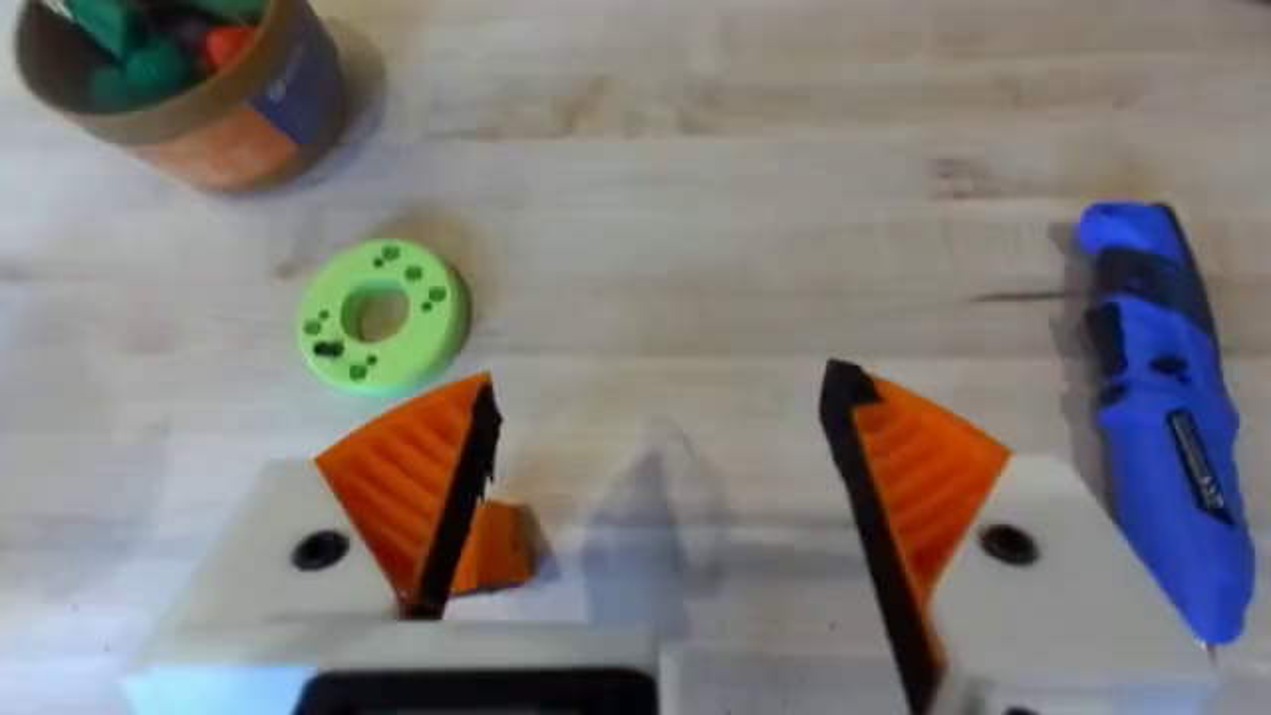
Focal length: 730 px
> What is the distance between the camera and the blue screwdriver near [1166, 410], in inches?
13.1 inches
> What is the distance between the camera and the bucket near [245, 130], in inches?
15.2 inches
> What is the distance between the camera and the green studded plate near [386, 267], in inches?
15.9 inches
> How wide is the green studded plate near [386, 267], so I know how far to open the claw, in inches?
3.6 inches
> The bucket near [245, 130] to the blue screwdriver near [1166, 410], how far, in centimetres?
47.8 centimetres
